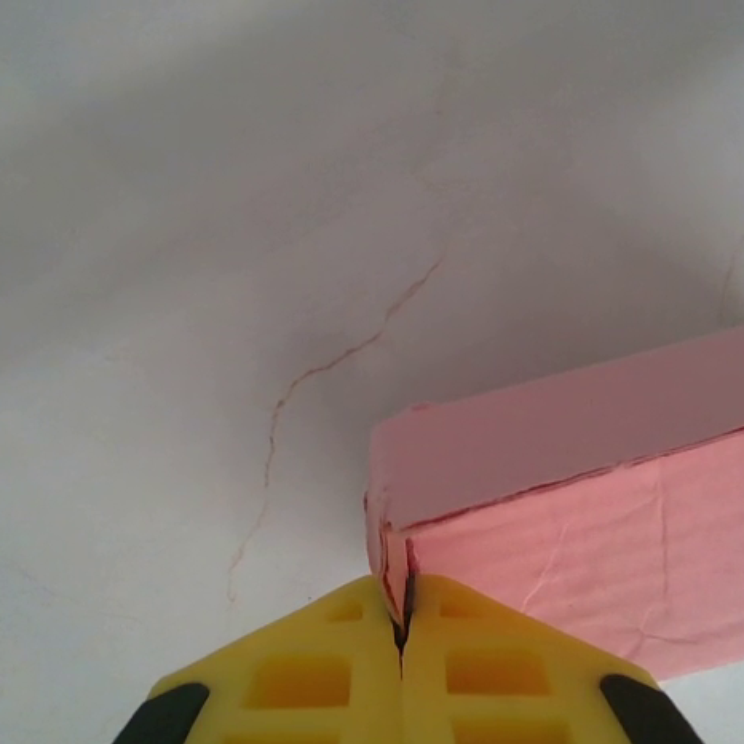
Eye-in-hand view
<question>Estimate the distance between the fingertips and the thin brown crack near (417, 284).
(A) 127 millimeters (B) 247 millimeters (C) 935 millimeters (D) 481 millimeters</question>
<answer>(A)</answer>
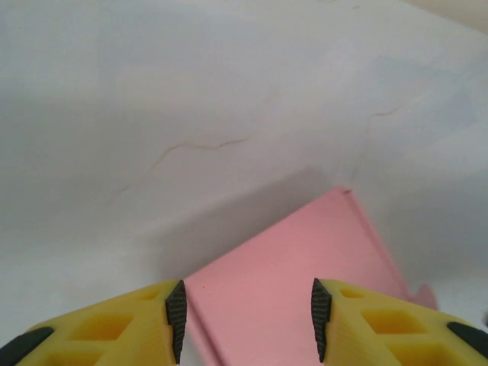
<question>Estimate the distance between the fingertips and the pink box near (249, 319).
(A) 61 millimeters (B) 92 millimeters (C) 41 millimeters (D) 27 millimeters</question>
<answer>(B)</answer>
